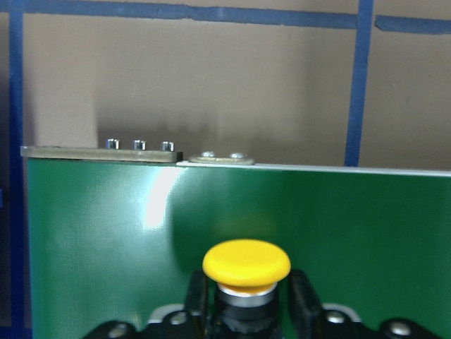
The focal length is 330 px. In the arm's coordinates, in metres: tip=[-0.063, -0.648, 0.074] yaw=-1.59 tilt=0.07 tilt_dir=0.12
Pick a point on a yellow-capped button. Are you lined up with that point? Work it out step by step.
Yellow-capped button: pixel (246, 259)
Spot straight below the gripper: (252, 288)
Error right in the picture ≈ -0.003 m
Error up in the picture ≈ 0.018 m
Picture right, in the arm's axes = (cos(yaw), sin(yaw)) = (cos(-1.59), sin(-1.59)) = (-0.019, -1.000)
Picture up, in the arm's axes = (-sin(yaw), cos(yaw)) = (1.000, -0.019)
Move = error right × picture right + error up × picture up = -0.003 × (-0.019, -1.000) + 0.018 × (1.000, -0.019) = (0.018, 0.003) m
Target = tip + move = (-0.063, -0.648) + (0.018, 0.003) = (-0.045, -0.645) m
Length of the move = √(0.018² + 0.003²) = 0.018 m
Lined up (within 0.02 m)? 0.018 < 0.02, so yes
